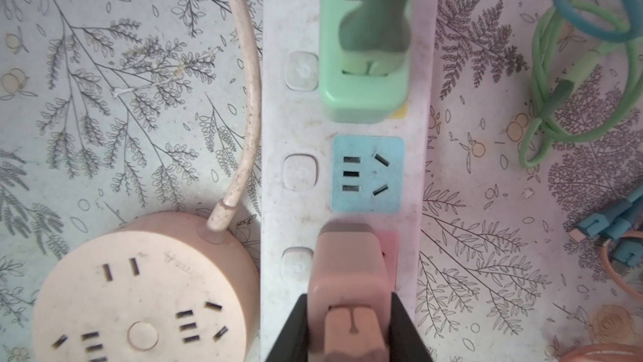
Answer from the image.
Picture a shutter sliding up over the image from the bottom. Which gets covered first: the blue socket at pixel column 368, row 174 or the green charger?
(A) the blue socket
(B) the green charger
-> (A)
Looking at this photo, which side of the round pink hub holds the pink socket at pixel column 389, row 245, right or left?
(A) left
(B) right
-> (B)
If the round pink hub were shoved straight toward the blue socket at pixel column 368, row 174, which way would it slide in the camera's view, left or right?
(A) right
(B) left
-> (A)
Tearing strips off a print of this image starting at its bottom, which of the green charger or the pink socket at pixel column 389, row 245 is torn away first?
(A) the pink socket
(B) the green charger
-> (A)
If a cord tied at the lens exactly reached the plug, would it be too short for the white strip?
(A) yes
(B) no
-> (A)
